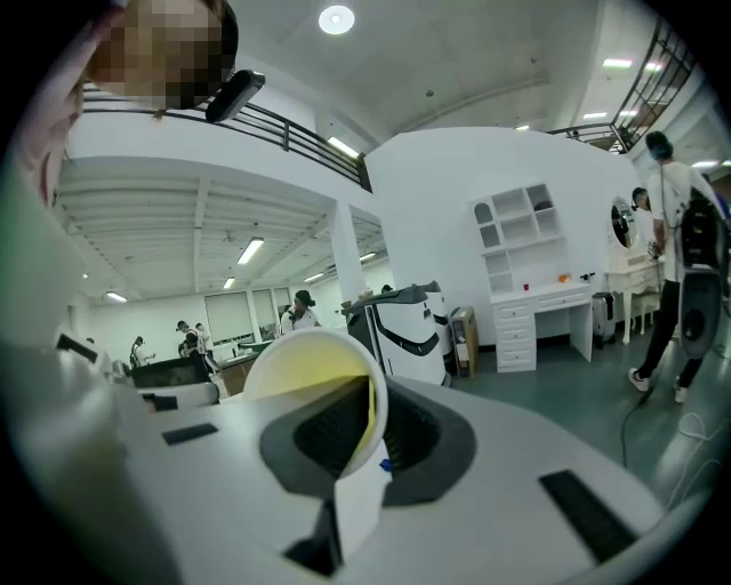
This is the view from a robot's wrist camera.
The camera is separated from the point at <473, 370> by 1.530 metres.
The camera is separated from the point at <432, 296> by 1.760 metres.
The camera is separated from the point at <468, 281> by 2.000 metres.
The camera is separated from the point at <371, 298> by 1.294 metres.
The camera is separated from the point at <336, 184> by 2.051 metres.
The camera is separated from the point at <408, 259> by 2.491 metres.
